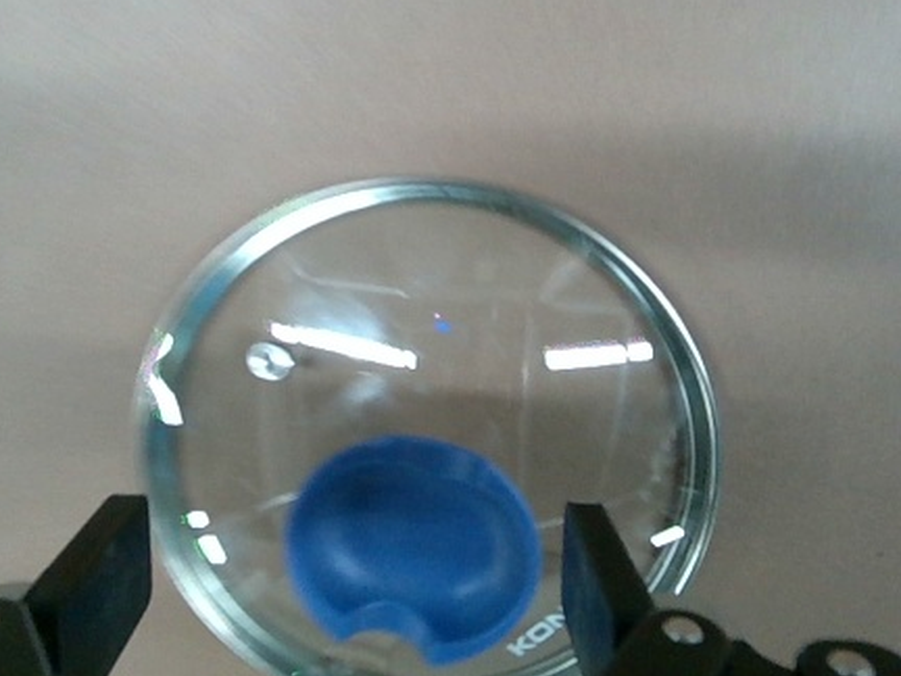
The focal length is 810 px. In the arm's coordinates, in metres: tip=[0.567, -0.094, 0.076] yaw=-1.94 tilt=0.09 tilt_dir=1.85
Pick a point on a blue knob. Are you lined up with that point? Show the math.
Blue knob: pixel (416, 543)
Where the gripper would land: (371, 500)
Offset right in the image ≈ 0.011 m
Offset up in the image ≈ -0.011 m
Image right, in the arm's axes = (cos(yaw), sin(yaw)) = (cos(-1.94), sin(-1.94)) = (-0.361, -0.933)
Image up, in the arm's axes = (-sin(yaw), cos(yaw)) = (0.933, -0.361)
Move = offset right * image right + offset up * image up = 0.011 * (-0.361, -0.933) + (-0.011) * (0.933, -0.361) = (-0.014, -0.006) m
Goal = tip + move = (0.567, -0.094) + (-0.014, -0.006) = (0.553, -0.100) m
Length of the move = sqrt((-0.014)^2 + (-0.006)^2) = 0.015 m
Lined up (within 0.02 m)? 0.015 < 0.02, so yes
